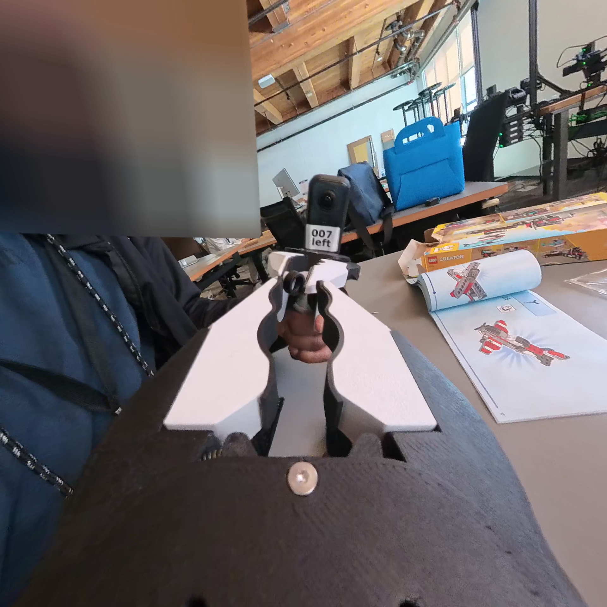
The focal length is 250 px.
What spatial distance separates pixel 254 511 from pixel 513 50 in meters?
5.577

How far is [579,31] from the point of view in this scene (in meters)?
2.530

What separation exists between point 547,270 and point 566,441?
29.6 centimetres

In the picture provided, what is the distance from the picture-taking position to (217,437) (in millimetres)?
63

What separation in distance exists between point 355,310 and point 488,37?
6044 millimetres

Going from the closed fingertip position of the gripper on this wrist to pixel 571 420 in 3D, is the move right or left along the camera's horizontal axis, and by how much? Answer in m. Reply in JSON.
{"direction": "right", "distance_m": 0.207}

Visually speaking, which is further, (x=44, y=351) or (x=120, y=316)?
(x=120, y=316)

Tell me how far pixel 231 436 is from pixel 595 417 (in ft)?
0.904

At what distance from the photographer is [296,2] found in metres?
3.495

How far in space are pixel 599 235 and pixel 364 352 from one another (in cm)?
46.7

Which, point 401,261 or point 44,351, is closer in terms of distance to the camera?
point 44,351

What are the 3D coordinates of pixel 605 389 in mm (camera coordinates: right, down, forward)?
(245, 69, 206)

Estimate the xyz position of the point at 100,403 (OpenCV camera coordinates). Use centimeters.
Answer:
(-18.7, 9.2, 23.5)

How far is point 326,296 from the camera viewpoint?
119mm

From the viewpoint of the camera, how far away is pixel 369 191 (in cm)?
113.8

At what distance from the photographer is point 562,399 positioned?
0.689ft

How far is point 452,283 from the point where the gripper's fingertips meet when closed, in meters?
0.275

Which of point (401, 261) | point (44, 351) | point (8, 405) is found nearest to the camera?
point (8, 405)

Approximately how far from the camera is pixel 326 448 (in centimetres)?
24.4

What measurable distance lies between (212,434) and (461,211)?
130.4 cm

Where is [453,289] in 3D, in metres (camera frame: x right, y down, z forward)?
(0.200, -0.019, 0.339)

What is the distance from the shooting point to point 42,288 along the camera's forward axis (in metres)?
0.228

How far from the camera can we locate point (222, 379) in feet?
0.245

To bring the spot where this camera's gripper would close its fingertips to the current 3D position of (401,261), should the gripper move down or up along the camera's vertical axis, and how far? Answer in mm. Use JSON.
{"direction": "up", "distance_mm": 73}

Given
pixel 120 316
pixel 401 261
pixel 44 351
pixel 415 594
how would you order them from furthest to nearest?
1. pixel 401 261
2. pixel 120 316
3. pixel 44 351
4. pixel 415 594

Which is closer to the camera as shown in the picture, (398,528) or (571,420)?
(398,528)

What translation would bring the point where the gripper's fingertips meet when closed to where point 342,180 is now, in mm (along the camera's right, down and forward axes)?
(43, -114, 113)
